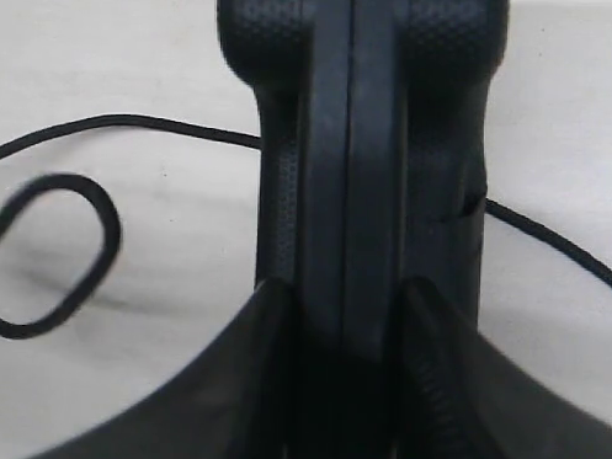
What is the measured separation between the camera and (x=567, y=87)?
0.955ft

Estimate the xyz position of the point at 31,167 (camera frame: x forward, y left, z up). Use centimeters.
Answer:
(38.7, 17.2, 3.9)

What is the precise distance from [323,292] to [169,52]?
11.19 inches

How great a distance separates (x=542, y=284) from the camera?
29.8cm

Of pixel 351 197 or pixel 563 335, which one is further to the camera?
pixel 563 335

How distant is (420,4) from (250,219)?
0.796 ft

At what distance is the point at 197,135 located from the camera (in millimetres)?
352

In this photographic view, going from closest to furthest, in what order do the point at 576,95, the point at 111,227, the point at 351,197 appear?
1. the point at 351,197
2. the point at 576,95
3. the point at 111,227

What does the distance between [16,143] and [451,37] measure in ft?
1.142

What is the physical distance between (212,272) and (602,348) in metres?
0.205

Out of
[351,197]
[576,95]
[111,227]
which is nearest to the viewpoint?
[351,197]

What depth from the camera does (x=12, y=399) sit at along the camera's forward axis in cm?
39.0

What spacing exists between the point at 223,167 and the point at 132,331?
0.361 feet

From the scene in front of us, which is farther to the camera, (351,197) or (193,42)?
(193,42)

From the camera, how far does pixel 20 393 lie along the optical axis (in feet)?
1.274

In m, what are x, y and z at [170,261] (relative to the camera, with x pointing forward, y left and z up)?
(0.358, 0.078, -0.018)

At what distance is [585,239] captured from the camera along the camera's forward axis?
29.0cm

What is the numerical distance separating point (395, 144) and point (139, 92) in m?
0.285

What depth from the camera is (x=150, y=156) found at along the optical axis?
1.186 ft

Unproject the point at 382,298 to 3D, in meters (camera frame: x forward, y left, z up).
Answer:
(0.110, -0.014, -0.012)

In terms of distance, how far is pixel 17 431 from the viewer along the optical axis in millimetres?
389

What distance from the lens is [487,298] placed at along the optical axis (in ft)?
1.002

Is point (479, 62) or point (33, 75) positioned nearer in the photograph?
point (479, 62)
